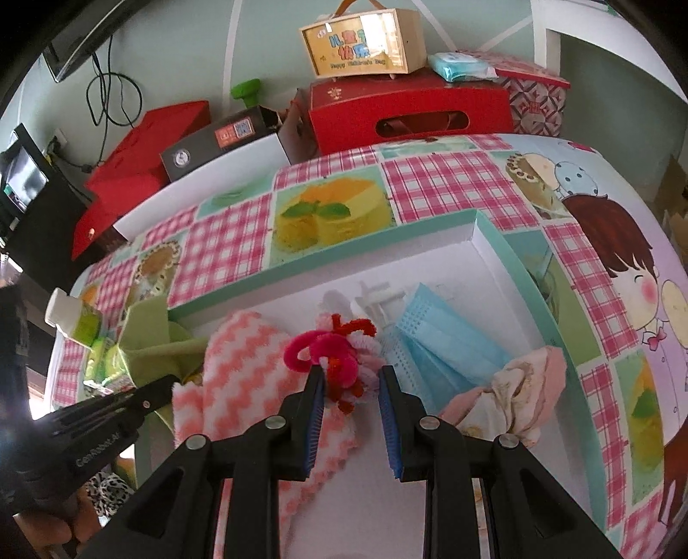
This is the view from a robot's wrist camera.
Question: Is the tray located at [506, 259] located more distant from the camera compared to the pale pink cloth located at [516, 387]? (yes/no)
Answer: yes

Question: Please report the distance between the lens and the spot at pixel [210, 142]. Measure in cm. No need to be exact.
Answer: 30 cm

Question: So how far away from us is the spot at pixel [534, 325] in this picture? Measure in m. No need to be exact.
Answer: 0.13 m

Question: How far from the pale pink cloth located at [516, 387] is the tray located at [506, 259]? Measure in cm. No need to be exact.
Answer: 9 cm

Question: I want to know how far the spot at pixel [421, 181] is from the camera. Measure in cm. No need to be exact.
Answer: 23 cm

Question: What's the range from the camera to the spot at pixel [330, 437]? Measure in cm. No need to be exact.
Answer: 13 cm

